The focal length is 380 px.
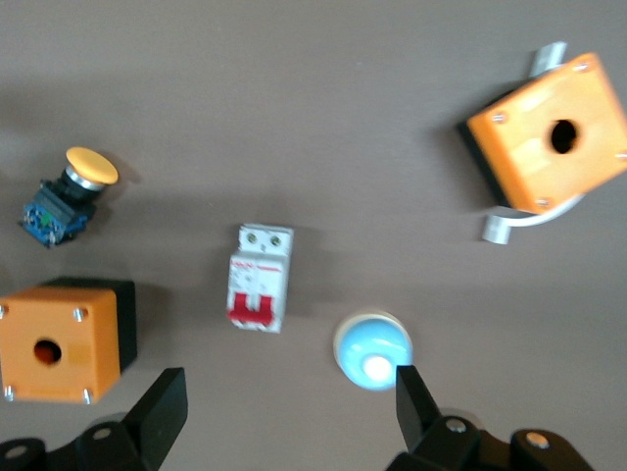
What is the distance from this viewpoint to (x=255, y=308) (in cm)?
26.4

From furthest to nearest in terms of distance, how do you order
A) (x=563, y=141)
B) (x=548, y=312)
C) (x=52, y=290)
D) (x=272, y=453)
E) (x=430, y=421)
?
(x=272, y=453) > (x=548, y=312) > (x=52, y=290) > (x=563, y=141) > (x=430, y=421)

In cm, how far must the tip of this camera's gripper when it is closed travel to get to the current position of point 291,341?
17.7

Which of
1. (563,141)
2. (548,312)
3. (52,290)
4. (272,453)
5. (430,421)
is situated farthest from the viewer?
(272,453)

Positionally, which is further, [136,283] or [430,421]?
[136,283]

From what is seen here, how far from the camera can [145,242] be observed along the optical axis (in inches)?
12.85

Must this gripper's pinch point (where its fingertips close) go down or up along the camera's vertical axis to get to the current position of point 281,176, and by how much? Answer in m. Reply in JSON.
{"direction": "up", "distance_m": 0.110}

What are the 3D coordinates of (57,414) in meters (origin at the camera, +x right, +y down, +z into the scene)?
(-0.246, 0.169, 0.357)

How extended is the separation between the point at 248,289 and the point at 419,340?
0.164m

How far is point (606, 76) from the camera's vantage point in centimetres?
29.2

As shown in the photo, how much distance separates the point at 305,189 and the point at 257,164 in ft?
0.146

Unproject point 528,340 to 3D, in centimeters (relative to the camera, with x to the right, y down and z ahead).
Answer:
(18.7, 9.0, 33.1)

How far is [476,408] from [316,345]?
157 millimetres

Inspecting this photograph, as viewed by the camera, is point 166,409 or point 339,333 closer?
point 166,409

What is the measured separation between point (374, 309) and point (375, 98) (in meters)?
0.175

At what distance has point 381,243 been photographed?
32.0 centimetres

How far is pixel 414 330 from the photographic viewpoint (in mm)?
332

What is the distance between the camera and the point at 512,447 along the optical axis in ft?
0.321

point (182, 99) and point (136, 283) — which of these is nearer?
point (182, 99)

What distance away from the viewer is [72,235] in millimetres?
316

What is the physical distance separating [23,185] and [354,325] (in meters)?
0.306

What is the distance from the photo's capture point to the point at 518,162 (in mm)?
246

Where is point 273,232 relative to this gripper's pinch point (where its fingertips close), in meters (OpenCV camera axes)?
(-0.020, -0.063, 0.118)

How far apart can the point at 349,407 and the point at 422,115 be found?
263mm

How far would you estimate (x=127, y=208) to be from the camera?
322 millimetres

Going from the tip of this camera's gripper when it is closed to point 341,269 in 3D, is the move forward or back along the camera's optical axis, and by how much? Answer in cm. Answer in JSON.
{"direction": "forward", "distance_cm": 16.1}

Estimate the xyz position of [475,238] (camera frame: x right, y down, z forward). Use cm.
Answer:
(13.4, 0.2, 31.7)
